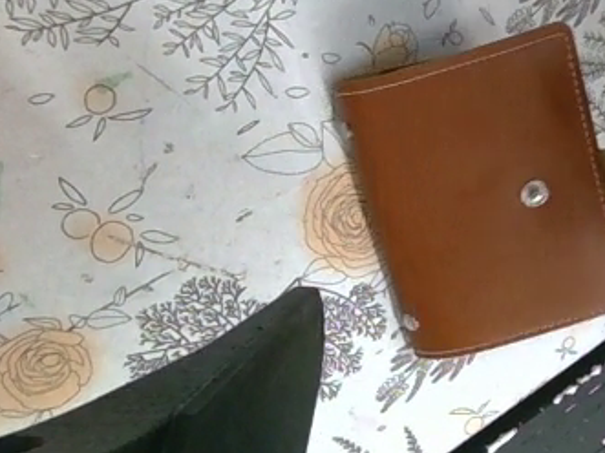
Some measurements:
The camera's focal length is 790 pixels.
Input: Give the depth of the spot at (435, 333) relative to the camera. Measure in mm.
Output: 278
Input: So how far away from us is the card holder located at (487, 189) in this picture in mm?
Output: 252
